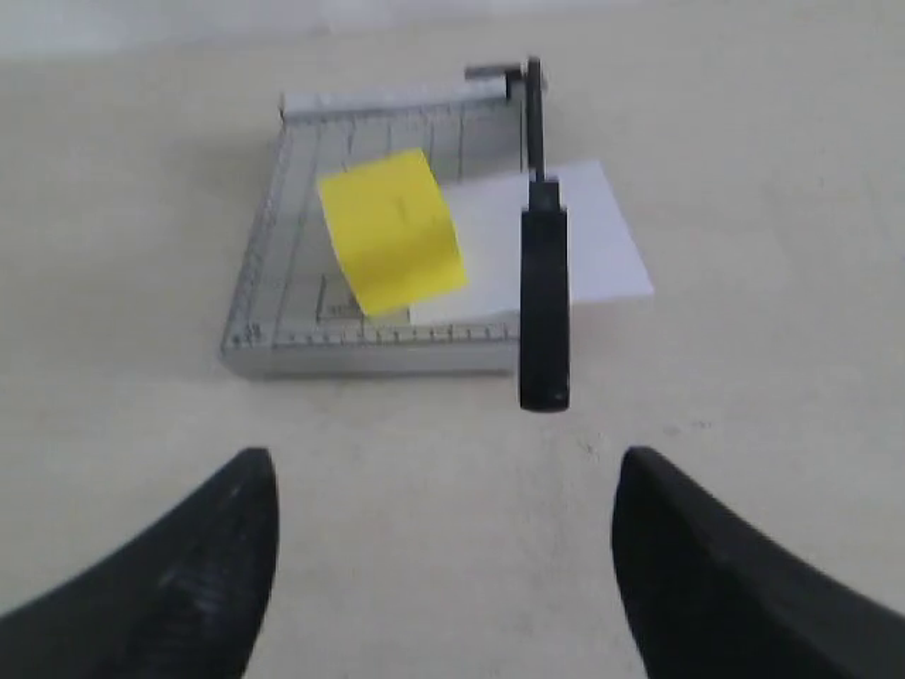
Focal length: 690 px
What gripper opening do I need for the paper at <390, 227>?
Approximately 59mm.
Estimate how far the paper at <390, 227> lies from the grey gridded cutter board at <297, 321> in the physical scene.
Approximately 90mm.
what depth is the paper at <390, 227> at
Approximately 343mm.
